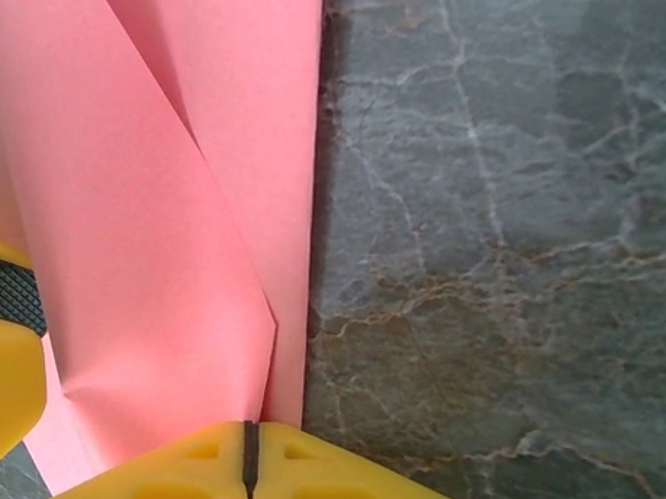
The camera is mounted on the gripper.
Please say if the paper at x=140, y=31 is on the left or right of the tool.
left
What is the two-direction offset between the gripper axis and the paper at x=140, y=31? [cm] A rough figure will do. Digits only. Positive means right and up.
-2, 6
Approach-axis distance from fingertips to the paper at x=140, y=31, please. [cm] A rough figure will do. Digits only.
2
